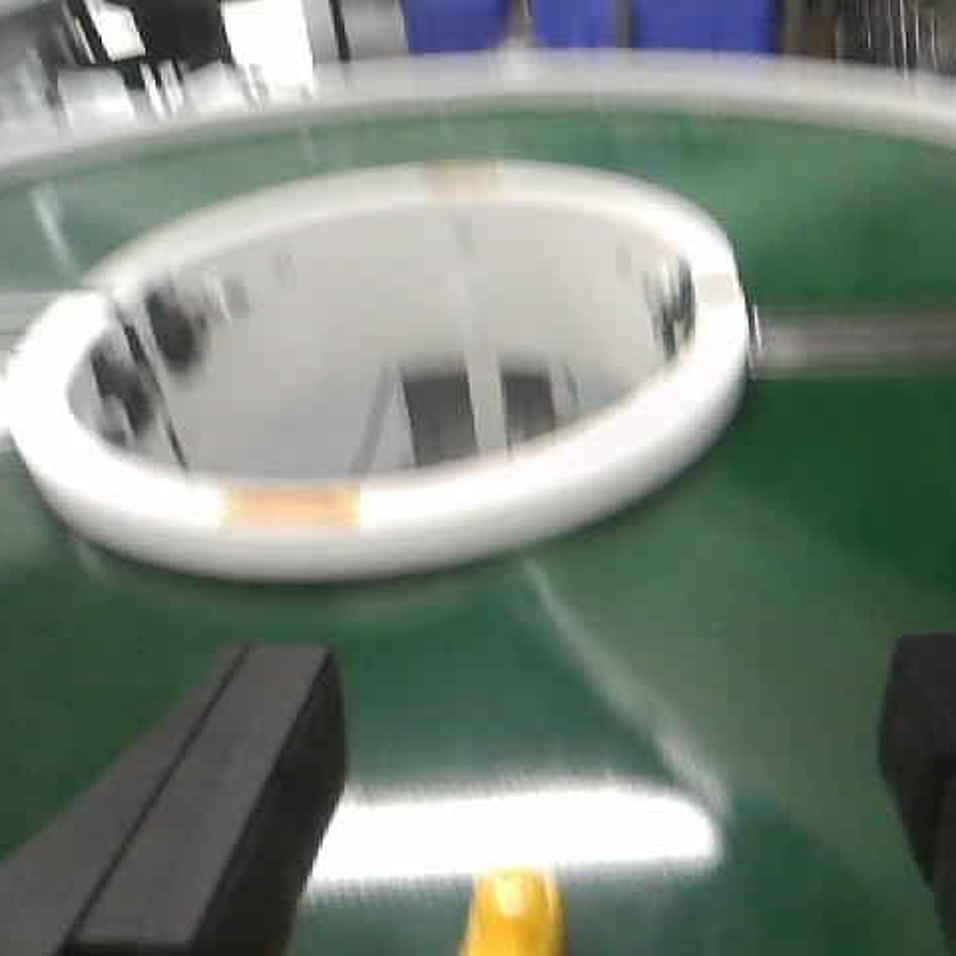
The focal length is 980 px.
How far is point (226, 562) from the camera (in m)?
0.60
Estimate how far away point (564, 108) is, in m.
1.53
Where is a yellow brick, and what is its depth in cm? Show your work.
Pixel: (512, 919)
Endpoints: (469, 911), (562, 911)
Size in pixels = 562 - 469 = 93 px
Real size ≈ 3.6 cm
Distance = focal length · real size / size in pixels = 980 · 3.6 / 93 = 37.9 cm
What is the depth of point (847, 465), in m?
0.68
